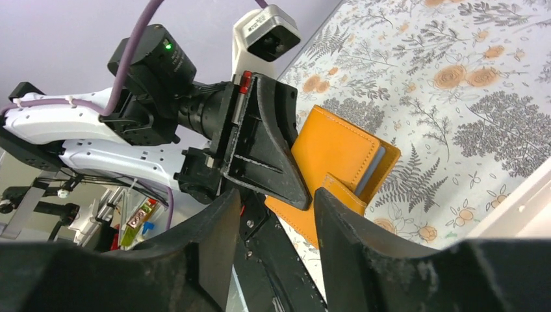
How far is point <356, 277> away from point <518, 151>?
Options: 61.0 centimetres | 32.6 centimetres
32.6 centimetres
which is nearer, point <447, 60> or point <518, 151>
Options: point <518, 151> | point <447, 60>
point <518, 151>
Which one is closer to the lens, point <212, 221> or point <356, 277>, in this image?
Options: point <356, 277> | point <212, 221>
point <356, 277>
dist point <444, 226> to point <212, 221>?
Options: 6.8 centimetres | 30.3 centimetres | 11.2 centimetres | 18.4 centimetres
30.3 centimetres
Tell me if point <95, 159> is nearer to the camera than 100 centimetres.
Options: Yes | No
Yes
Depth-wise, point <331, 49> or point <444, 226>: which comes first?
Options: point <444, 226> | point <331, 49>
point <444, 226>
